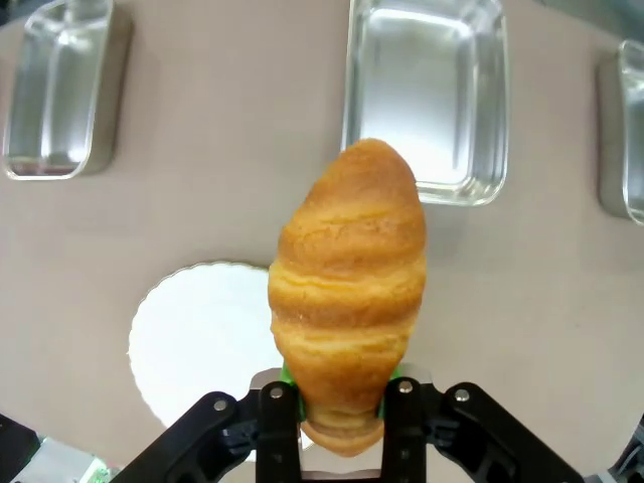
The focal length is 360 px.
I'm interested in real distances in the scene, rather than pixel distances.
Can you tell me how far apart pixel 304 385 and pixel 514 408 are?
0.350m

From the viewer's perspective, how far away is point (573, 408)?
1.123 feet

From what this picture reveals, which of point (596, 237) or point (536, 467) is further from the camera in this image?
point (596, 237)

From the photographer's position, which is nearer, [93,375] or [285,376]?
[285,376]

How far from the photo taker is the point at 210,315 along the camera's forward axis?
326 mm

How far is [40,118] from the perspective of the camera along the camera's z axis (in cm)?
30.0

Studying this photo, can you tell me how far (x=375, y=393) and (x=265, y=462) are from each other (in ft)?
0.147

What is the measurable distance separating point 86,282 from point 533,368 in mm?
495

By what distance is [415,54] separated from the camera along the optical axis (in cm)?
28.6

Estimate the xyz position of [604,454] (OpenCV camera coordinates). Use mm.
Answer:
(422, 308, 359)

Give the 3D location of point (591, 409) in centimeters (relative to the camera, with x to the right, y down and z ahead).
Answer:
(34.5, 20.6, 34.3)

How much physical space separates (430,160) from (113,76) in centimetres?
30.3

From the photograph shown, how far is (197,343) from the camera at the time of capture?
0.333 m

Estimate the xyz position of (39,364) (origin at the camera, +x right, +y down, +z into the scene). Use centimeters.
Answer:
(-37.7, 15.4, 36.1)

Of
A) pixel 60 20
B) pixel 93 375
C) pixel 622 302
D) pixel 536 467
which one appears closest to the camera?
pixel 536 467

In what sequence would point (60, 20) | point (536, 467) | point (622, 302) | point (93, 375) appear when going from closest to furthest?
point (536, 467) → point (60, 20) → point (622, 302) → point (93, 375)

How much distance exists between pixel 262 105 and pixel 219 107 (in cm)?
3.9

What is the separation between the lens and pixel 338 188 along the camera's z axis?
103 mm

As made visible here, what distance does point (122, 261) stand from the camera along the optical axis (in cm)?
33.0

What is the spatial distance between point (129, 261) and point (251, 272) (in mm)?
133

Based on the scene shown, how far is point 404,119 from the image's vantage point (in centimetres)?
29.7

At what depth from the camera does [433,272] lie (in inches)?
12.60

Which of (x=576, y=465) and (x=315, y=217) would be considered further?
(x=576, y=465)
